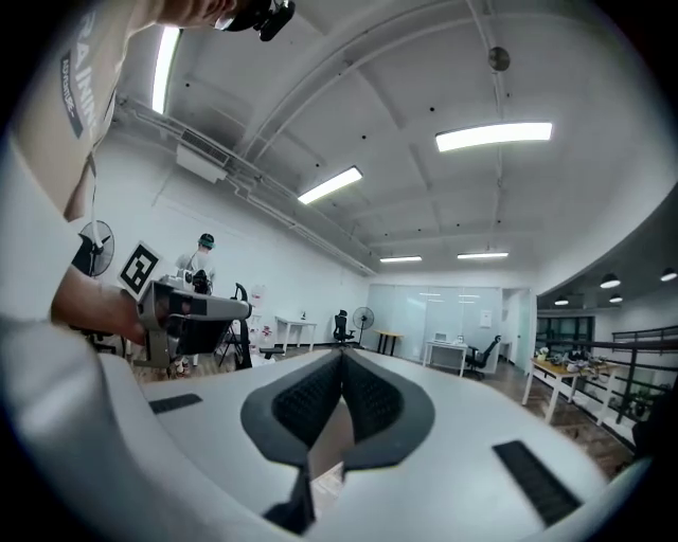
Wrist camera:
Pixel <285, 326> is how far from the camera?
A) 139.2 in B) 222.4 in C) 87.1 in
A

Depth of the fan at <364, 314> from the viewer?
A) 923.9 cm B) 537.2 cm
B

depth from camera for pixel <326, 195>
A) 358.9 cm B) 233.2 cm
A

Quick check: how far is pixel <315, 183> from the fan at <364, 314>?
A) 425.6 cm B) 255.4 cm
A

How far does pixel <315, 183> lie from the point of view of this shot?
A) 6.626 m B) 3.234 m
B

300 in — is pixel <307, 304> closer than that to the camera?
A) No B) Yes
B

